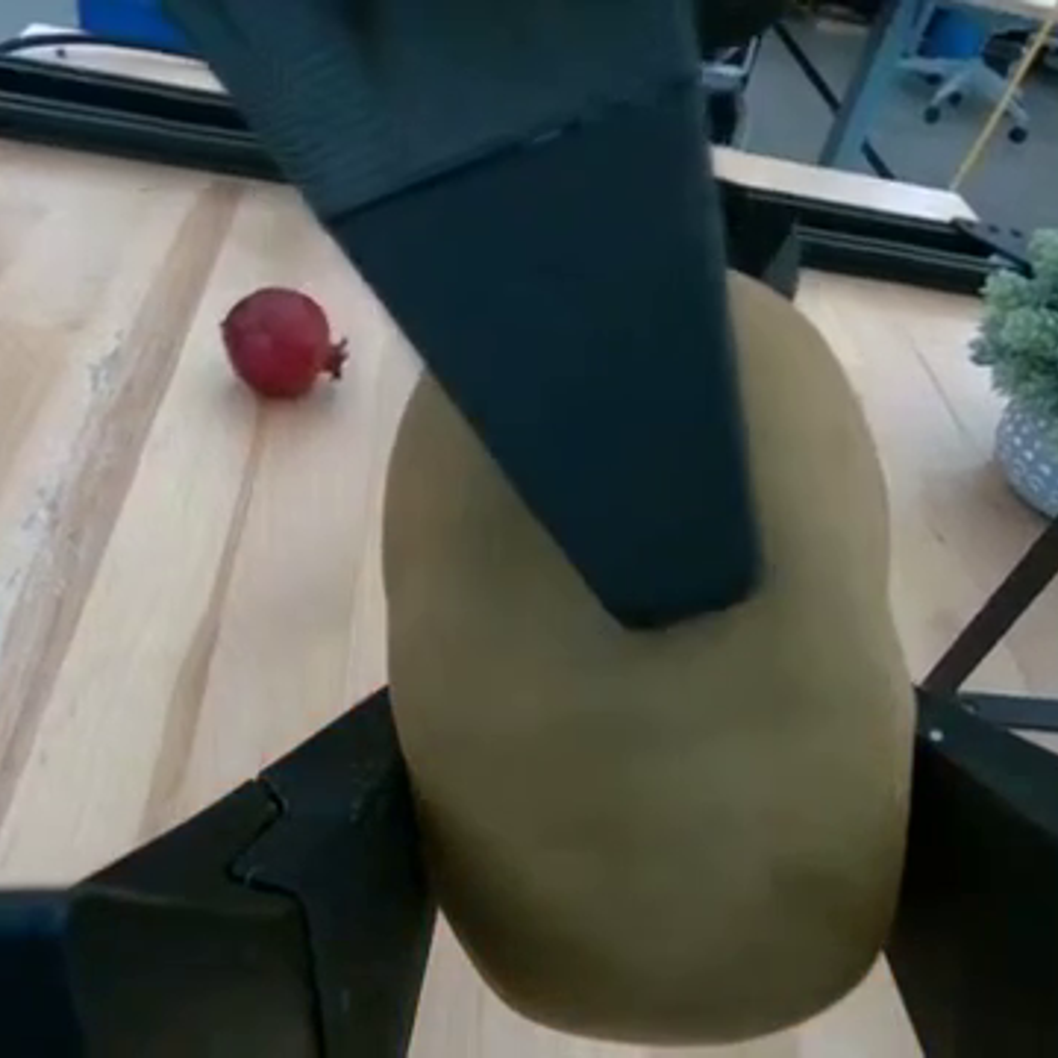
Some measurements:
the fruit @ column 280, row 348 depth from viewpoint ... 42.1 cm
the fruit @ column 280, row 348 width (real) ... 4.6 cm
